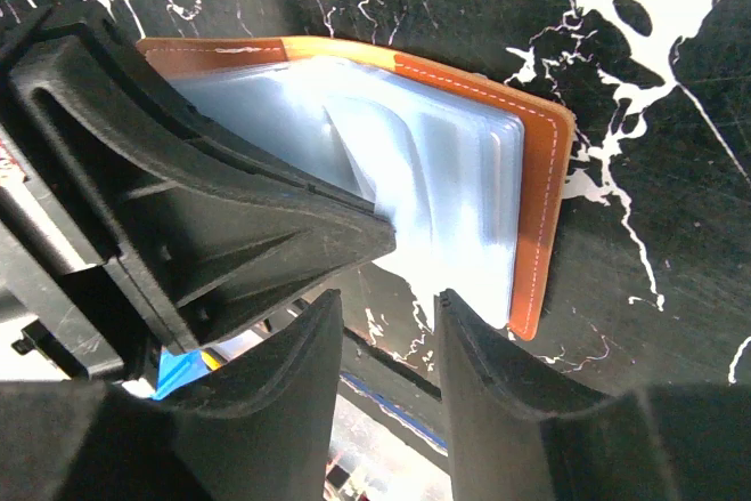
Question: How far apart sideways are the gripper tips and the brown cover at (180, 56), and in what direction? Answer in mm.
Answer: 71 millimeters to the left

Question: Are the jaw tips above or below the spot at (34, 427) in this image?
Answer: above

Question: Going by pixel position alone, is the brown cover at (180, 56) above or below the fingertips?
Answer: above

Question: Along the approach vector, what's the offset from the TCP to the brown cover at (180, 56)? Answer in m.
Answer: approx. 0.075 meters

